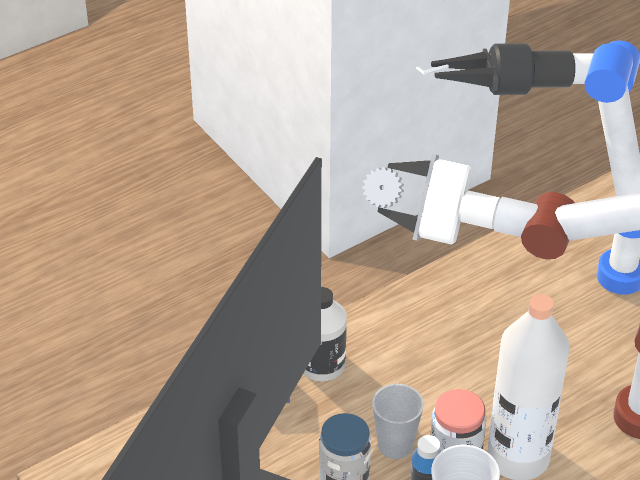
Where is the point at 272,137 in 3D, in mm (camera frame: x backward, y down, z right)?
(-3404, -226, -105)

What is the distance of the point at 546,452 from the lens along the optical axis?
2.096m

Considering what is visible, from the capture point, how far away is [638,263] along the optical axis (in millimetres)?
2361

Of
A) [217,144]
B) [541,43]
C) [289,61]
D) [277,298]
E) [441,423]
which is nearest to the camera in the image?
[277,298]

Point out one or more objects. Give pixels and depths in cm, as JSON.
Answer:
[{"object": "jar", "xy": [344, 448], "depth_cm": 202.2}, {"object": "bottle", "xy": [424, 457], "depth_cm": 204.5}]

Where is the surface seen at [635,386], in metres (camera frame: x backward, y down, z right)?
(-2.132, 0.203, 0.437)

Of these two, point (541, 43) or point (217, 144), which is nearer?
point (217, 144)

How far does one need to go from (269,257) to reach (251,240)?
1.616 metres

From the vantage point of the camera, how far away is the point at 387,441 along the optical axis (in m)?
2.115

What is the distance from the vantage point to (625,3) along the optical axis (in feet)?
13.454

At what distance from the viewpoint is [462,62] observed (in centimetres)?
224.0

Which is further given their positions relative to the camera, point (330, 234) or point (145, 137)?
point (145, 137)

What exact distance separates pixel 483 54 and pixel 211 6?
1.263 m

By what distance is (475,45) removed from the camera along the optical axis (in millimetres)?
3266

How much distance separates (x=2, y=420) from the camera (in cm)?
309.0

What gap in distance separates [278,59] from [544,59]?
1.087 metres

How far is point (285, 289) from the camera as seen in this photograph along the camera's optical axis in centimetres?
194.0

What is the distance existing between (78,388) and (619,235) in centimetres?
130.0
